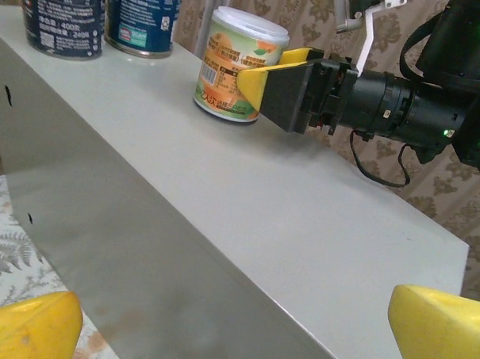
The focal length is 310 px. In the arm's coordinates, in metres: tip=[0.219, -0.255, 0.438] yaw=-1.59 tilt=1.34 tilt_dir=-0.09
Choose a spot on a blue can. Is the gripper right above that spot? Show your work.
Blue can: pixel (64, 28)
Where the gripper would land: below the image
Gap right in the image ≈ -0.156 m
Gap up in the image ≈ 0.269 m
Image right, in the arm's axes = (cos(yaw), sin(yaw)) = (cos(-1.59), sin(-1.59)) = (-0.019, -1.000)
Image up, in the arm's axes = (-sin(yaw), cos(yaw)) = (1.000, -0.019)
Move = gap right × image right + gap up × image up = -0.156 × (-0.019, -1.000) + 0.269 × (1.000, -0.019) = (0.272, 0.151) m
New position = tip + move = (0.219, -0.255) + (0.272, 0.151) = (0.491, -0.104) m
Length of the move = √(0.272² + 0.151²) = 0.311 m
Lined up (within 0.02 m)? 0.311 ≥ 0.02, so no
